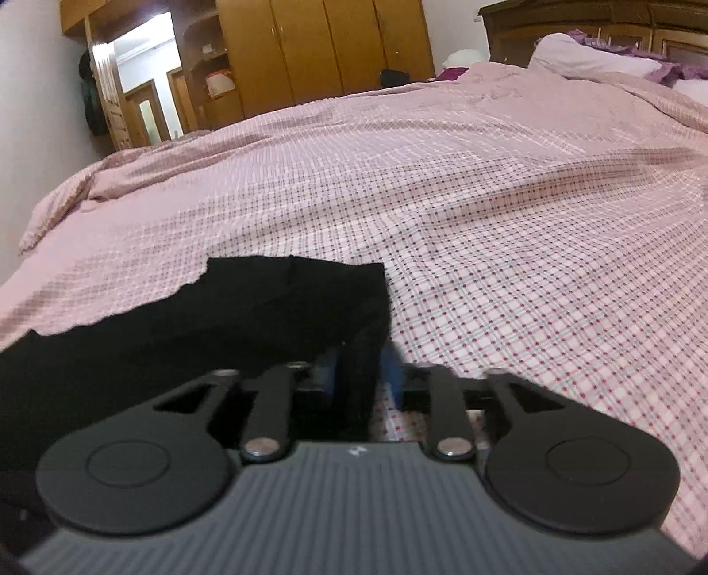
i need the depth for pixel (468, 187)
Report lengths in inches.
11.1
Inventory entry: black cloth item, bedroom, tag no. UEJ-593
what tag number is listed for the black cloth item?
The tag number listed is UEJ-593.
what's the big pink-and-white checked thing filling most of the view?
It's a bedspread covering a bed.
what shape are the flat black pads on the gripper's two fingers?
round, like discs
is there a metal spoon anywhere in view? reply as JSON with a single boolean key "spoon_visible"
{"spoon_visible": false}
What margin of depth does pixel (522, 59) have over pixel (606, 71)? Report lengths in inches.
20.8
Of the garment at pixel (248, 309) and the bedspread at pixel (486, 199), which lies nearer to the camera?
garment
